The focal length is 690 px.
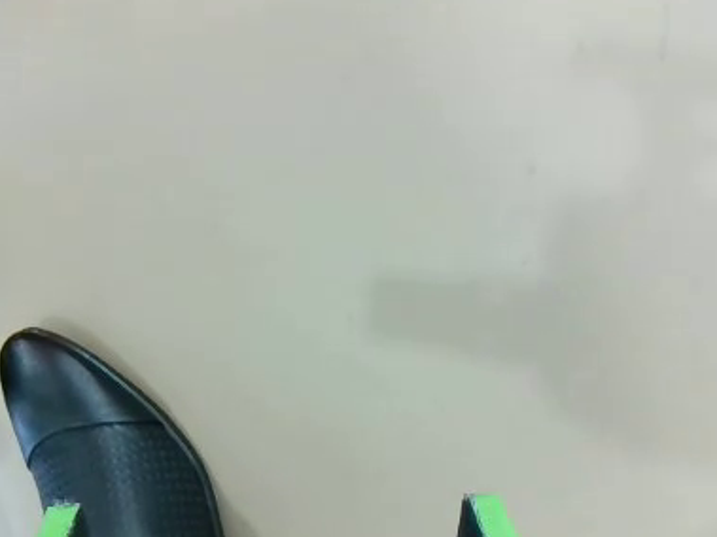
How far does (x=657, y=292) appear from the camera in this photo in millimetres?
284

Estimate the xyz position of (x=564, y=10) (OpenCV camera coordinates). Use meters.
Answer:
(0.093, -0.114, 0.282)

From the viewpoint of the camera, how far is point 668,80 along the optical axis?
0.896ft

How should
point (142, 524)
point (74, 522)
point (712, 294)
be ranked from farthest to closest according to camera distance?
point (142, 524)
point (712, 294)
point (74, 522)

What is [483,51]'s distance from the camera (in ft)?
0.964

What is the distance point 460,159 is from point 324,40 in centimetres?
8.5

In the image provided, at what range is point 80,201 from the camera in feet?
1.180

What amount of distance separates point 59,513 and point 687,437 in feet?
0.887

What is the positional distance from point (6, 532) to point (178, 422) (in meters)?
0.183

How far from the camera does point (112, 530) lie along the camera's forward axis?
312 mm

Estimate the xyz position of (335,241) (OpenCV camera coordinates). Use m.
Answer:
(-0.010, -0.013, 0.322)

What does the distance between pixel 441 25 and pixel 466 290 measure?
120 mm

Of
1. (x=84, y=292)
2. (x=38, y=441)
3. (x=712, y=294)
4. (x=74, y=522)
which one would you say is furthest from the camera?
(x=84, y=292)

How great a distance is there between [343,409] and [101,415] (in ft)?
0.415

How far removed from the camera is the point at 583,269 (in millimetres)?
292

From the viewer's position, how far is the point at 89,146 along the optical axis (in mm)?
354

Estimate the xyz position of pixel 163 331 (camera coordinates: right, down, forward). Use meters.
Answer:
(-0.103, 0.033, 0.353)

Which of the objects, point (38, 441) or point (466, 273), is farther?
point (38, 441)

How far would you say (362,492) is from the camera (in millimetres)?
331

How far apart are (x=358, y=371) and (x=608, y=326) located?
0.119m

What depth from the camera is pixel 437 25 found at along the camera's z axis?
298 mm
